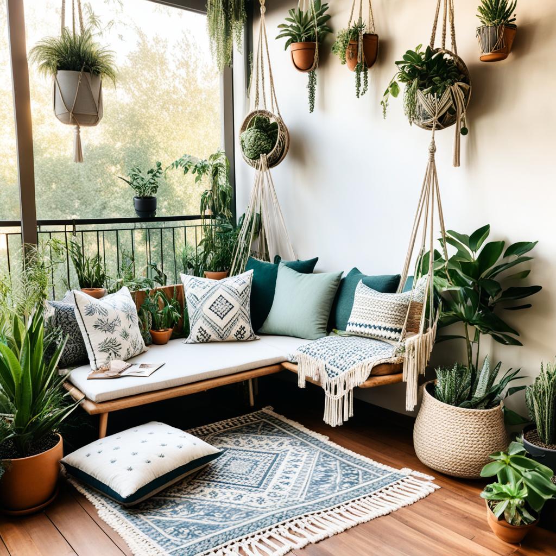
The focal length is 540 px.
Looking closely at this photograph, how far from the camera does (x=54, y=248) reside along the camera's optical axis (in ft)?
10.8

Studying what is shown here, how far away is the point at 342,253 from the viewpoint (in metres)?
3.65

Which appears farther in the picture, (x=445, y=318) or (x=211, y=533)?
(x=445, y=318)

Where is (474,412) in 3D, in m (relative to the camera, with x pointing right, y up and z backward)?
(0.90, -0.62, -2.49)

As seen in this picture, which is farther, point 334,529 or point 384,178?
point 384,178

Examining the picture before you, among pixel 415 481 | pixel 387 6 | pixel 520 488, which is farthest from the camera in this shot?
pixel 387 6

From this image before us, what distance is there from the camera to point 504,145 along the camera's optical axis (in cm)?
274

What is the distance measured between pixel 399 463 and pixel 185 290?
1655mm

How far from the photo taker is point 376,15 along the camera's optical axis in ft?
10.8

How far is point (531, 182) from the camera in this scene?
2.64 metres

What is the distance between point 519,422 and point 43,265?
271 cm

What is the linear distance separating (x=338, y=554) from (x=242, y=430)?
1.16 m

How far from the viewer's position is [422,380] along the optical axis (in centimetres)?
317

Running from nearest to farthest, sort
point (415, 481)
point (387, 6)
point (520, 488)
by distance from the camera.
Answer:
point (520, 488) < point (415, 481) < point (387, 6)

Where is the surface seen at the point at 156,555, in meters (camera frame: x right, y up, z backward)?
(-0.44, -1.01, -1.98)

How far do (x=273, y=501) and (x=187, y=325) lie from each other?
4.90ft

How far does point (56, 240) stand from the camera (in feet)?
10.9

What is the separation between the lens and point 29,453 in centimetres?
234

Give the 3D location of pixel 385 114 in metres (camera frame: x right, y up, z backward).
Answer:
(0.62, 0.94, -3.13)

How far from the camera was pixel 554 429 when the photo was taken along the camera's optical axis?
235cm

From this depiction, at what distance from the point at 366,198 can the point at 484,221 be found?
2.67 feet

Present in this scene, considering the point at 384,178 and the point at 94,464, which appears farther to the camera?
the point at 384,178

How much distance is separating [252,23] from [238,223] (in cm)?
153
